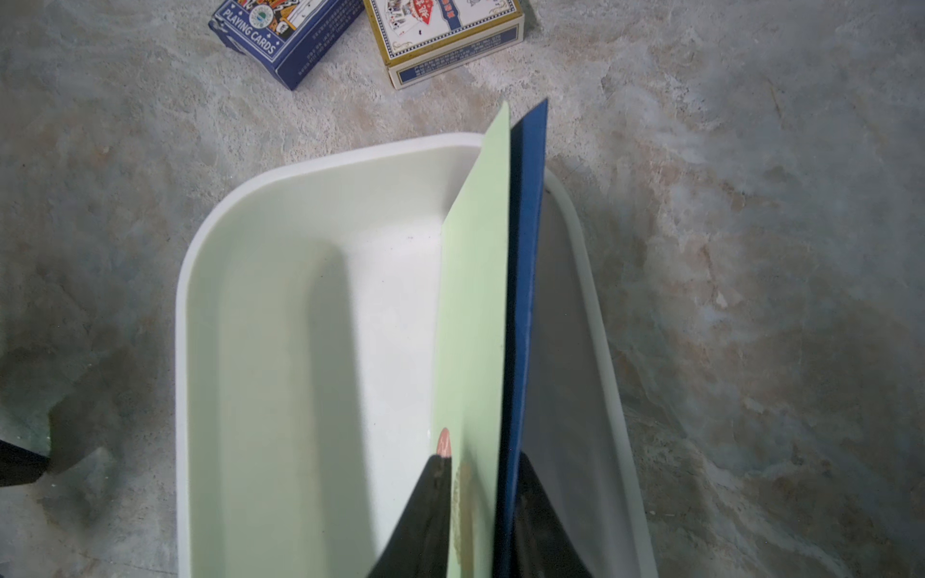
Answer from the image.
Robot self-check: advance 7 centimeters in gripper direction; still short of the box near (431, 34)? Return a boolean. True
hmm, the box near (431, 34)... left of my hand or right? Left.
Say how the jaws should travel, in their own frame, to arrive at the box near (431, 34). 2.6 centimeters left, 12.7 centimeters up, 17.3 centimeters forward.
